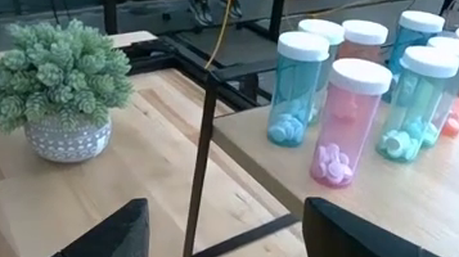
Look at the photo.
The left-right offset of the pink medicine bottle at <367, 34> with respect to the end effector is 9.0cm to the right.
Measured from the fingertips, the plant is 32.0cm away.
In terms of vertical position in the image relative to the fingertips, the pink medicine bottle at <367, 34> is further up.
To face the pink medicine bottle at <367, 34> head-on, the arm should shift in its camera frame up.
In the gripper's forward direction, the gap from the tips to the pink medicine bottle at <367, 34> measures 15.4cm.
